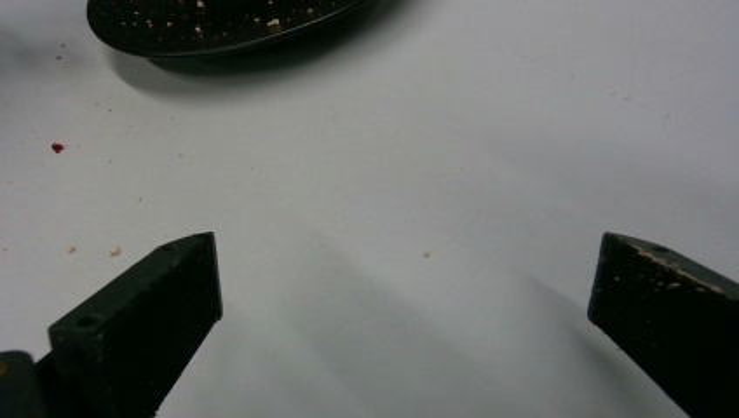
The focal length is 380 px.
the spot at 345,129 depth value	6.4 in
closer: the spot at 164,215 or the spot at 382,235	the spot at 382,235
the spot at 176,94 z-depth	7.8 in
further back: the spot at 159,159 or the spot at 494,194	the spot at 159,159
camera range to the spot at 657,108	5.6 in
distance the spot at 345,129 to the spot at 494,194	2.7 in
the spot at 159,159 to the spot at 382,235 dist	4.4 in
